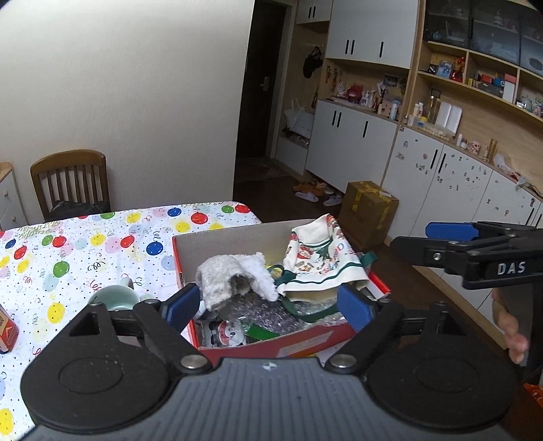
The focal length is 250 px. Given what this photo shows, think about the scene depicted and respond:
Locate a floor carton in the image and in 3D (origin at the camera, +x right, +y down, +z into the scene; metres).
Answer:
(368, 210), at (0.697, -0.106, 1.684)

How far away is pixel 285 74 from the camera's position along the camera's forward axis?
2541mm

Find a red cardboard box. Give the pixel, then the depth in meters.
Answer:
(299, 339), 0.270 meters

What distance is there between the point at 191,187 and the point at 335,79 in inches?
73.93

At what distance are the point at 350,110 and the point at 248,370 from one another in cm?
226.3

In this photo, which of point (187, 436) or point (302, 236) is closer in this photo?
point (187, 436)

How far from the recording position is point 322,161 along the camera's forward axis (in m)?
2.391

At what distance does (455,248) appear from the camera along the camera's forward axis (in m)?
0.121

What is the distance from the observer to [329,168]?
2.321 meters

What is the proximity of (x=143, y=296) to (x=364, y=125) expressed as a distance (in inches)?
79.14

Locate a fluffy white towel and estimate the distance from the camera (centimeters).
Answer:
[234,276], 27.9 centimeters

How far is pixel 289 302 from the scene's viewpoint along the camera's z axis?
12.61 inches

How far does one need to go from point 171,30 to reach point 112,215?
90.1 centimetres

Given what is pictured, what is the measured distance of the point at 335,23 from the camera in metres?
1.750

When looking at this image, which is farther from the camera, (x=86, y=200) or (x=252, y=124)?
(x=252, y=124)

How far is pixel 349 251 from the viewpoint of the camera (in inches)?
12.77

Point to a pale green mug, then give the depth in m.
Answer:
(115,299), 0.305 m

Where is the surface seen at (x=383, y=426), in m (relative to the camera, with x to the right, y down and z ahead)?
(0.022, 0.039, 0.034)

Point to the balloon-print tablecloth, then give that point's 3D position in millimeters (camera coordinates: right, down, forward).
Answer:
[68,251], at (-435, 55, 423)

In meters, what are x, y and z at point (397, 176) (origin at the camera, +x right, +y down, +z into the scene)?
(0.953, -0.370, 1.697)

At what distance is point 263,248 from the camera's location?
45.1cm

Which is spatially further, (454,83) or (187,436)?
(454,83)
